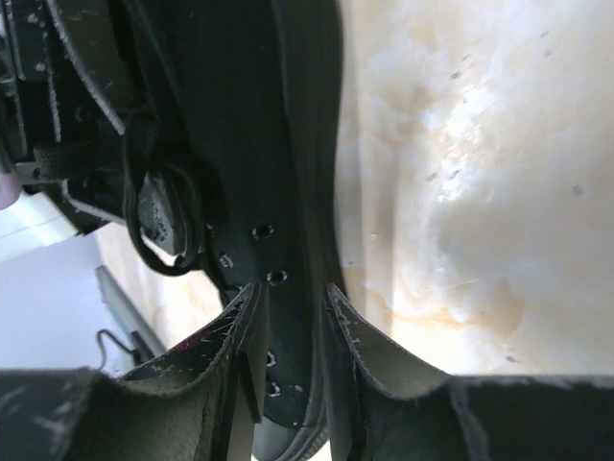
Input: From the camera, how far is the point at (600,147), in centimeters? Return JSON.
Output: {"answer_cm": 10.3}
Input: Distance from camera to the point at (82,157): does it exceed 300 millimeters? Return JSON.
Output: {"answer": false}
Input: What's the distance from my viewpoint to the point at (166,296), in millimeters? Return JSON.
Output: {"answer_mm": 456}
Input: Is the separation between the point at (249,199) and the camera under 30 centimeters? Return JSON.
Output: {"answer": true}
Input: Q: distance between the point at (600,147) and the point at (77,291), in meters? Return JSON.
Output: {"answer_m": 0.866}
